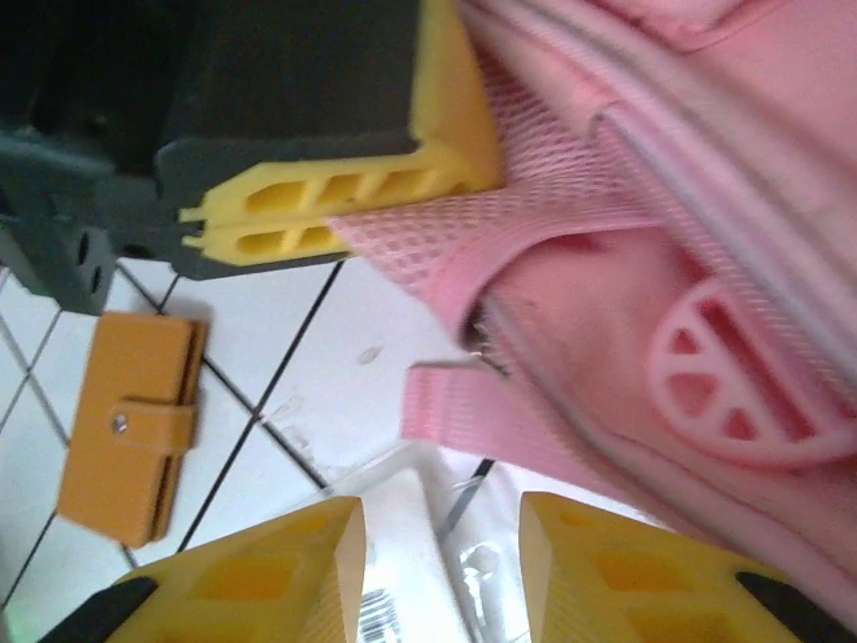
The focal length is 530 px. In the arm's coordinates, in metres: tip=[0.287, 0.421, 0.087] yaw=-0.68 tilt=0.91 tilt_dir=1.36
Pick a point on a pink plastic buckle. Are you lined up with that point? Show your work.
Pink plastic buckle: pixel (742, 401)
Spot straight below the gripper: (566, 511)
Gap right in the image: about 0.050 m
Gap up in the image: about 0.018 m
Image right, in the arm's axes = (cos(yaw), sin(yaw)) = (cos(-0.68), sin(-0.68)) = (0.778, -0.629)
Image up, in the arm's axes = (-sin(yaw), cos(yaw)) = (0.629, 0.778)
Move = gap right * image right + gap up * image up = 0.050 * (0.778, -0.629) + 0.018 * (0.629, 0.778) = (0.050, -0.017) m
New position = tip + move = (0.287, 0.421) + (0.050, -0.017) = (0.337, 0.404) m
Length of the move = sqrt(0.050^2 + (-0.017)^2) = 0.053 m
Lined up (within 0.02 m)? 0.053 >= 0.02, so no
